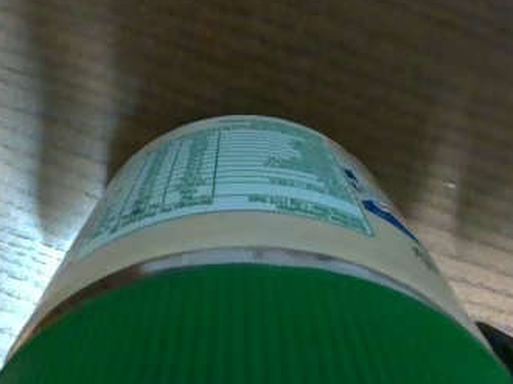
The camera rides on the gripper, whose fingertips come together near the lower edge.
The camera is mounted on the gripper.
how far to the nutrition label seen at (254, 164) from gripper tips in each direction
right: 0.9 cm / up: 4.1 cm / forward: 0.6 cm
